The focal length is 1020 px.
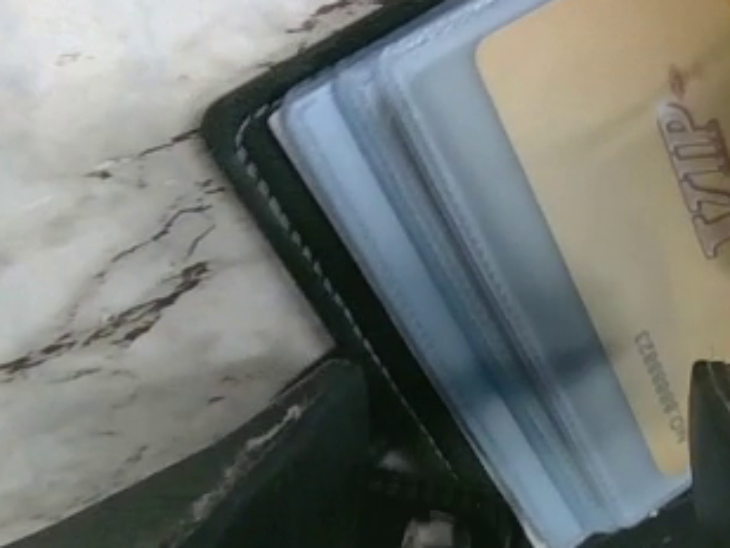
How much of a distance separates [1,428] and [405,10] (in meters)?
0.081

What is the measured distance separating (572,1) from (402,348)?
6.0cm

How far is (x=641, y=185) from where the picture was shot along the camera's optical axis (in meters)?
0.159

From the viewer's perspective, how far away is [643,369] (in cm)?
17.2

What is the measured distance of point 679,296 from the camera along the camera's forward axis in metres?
0.167

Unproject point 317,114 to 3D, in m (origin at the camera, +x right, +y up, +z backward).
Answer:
(-0.006, 0.022, -0.148)

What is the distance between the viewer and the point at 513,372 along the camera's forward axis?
0.167 m

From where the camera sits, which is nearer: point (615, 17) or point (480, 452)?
point (615, 17)

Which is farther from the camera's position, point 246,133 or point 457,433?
point 457,433

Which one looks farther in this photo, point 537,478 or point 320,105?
point 537,478

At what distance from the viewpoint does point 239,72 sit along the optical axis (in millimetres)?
145

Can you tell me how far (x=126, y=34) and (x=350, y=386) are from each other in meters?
0.054

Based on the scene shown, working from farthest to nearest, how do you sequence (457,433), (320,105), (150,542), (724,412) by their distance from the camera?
1. (457,433)
2. (320,105)
3. (724,412)
4. (150,542)

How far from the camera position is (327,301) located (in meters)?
0.159

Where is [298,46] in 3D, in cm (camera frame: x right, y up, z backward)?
(-0.8, 3.1, -14.6)

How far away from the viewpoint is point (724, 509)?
0.358 feet

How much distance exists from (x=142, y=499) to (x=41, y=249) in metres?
0.059

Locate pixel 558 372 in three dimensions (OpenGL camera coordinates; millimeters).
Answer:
(32, -16, -168)

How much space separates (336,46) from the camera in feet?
0.481

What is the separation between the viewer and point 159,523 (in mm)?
92

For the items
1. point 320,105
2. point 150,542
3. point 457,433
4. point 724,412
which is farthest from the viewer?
point 457,433

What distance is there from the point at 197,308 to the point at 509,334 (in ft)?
0.156

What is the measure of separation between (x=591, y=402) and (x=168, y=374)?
68mm
